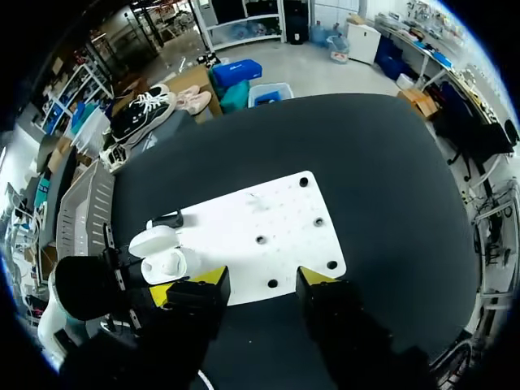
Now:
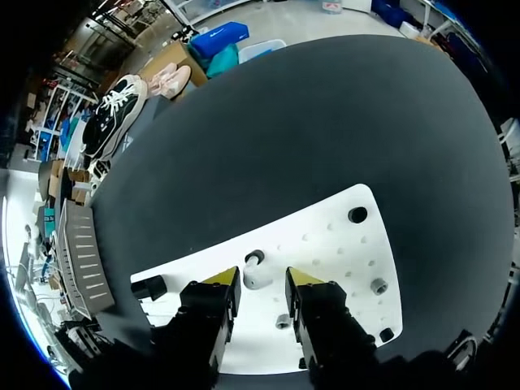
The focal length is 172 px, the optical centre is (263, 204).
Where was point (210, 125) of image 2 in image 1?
[234, 136]
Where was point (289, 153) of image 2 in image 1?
[274, 155]
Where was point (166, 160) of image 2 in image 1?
[202, 150]
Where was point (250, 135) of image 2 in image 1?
[256, 145]
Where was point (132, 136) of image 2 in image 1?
[156, 136]
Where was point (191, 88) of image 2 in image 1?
[208, 111]
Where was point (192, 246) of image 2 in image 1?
[211, 197]
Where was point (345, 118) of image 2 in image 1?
[306, 142]
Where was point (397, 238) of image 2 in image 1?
[330, 201]
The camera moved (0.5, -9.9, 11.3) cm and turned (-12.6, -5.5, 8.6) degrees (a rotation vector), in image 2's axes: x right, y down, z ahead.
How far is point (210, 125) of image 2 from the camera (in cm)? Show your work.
Same point in image 1: (234, 136)
Lens distortion: too large to triangulate
Depth ~ 15.7 cm
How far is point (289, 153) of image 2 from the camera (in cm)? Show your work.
Same point in image 1: (274, 155)
Lens distortion: small
Without the rotation = (274, 155) rotated by (12.6, 5.5, -8.6) degrees = (281, 107)
Disparity in y = 107 - 153 = -46 px
Pixels from centre = 107 - 204 = -97 px
Depth = (focal length * move down - pixels from centre * move ahead) / disparity = (172 * (-9.9) - (-97) * 11.3) / (-46) = (-1702.8 - (-1096.1)) / (-46) = -606.7 / (-46) = 13.2 cm
